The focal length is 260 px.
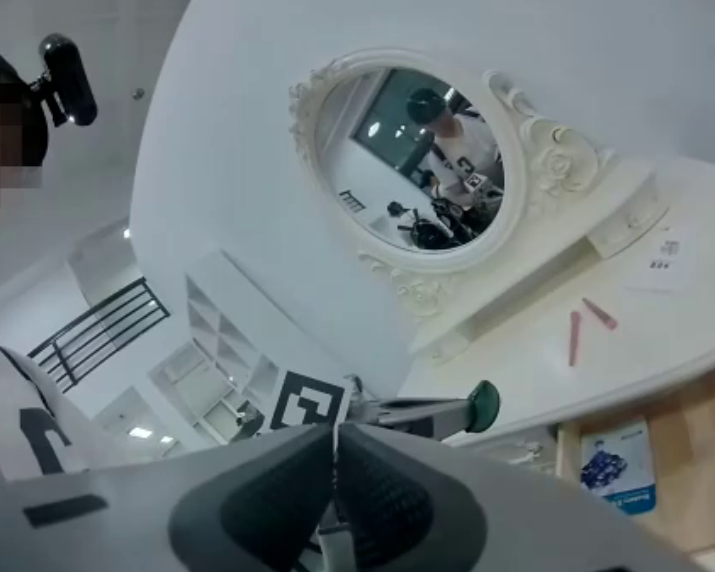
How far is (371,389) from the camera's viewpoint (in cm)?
133.3

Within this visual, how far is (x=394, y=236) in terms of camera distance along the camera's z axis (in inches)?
31.36

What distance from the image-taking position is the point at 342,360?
1.33 metres

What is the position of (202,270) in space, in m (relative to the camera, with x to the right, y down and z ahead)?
(-0.856, -0.093, 1.279)

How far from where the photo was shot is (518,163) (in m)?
0.50

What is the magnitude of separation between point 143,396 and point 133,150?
381.2 centimetres

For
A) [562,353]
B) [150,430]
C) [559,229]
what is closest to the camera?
[562,353]

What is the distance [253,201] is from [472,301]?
963 millimetres

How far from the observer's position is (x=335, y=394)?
0.19 metres

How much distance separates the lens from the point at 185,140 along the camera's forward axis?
3.543ft

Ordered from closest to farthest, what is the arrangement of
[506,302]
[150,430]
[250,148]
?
[506,302] → [250,148] → [150,430]

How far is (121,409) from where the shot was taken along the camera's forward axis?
235.2 centimetres

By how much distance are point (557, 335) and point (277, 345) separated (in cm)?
117.5

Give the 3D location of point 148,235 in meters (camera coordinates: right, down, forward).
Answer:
(-2.018, -0.525, 2.027)

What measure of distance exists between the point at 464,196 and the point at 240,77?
0.89m

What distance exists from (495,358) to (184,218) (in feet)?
6.06

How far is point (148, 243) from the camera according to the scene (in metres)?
2.13

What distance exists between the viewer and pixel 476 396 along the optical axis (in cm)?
22.5

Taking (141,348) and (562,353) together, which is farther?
(141,348)

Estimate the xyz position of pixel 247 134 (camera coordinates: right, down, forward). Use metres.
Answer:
(-0.426, -0.606, 0.884)

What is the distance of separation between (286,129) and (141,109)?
422.7 centimetres

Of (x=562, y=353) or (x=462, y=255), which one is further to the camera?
(x=462, y=255)

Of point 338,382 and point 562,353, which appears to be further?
point 562,353
